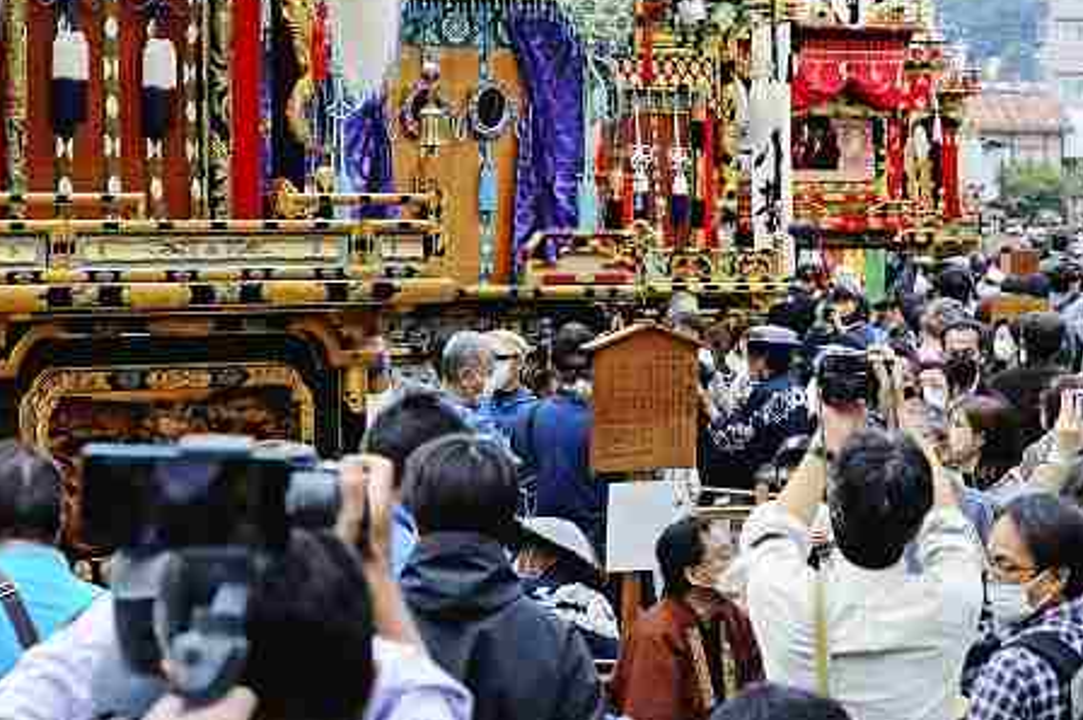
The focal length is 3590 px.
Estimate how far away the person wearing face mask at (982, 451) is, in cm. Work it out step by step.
Endpoints: (987, 393), (987, 496)
True span: about 34.8 cm
Apparent span = 496 - 393 = 103 px
Depth = focal length * true span / apparent span = 3590 * 34.8 / 103 = 1212.9 cm
